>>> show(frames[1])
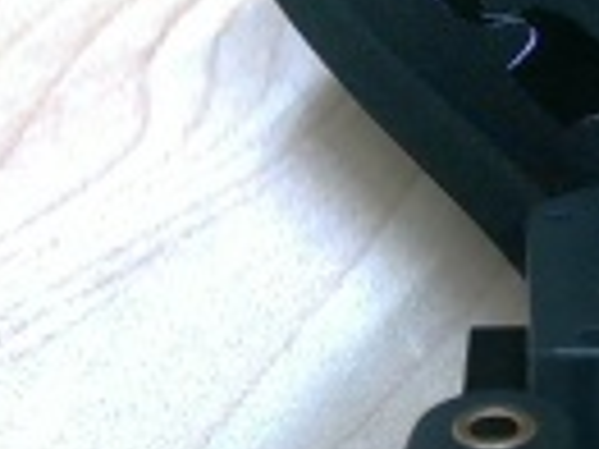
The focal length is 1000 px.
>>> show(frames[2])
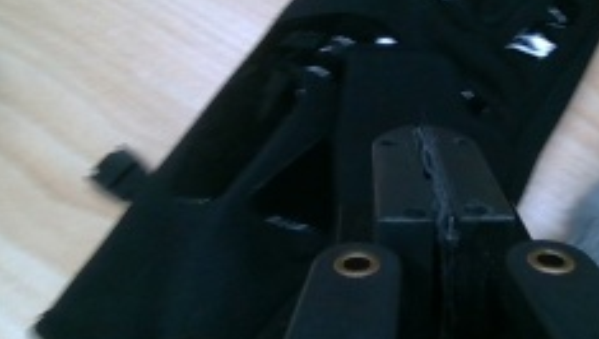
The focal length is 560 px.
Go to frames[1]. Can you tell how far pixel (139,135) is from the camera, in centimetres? It's 13.5cm away.
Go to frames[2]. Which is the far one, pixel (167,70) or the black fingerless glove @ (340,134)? That's pixel (167,70).
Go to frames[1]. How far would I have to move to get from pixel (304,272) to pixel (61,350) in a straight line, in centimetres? 2.9cm or so.
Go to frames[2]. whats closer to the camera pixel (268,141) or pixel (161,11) Pixel (268,141) is in front.
